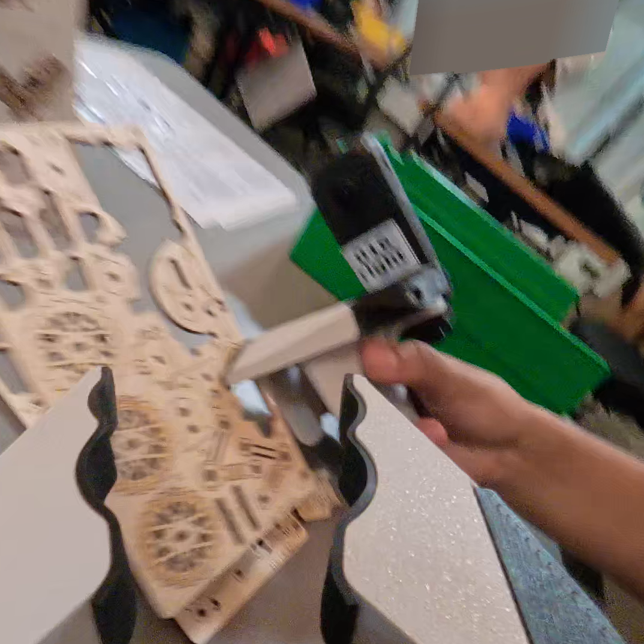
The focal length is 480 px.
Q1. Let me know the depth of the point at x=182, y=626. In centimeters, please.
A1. Approximately 16.3 cm

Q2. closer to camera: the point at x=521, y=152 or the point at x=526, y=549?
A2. The point at x=526, y=549

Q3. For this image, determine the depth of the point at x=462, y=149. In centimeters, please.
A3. Approximately 176.0 cm

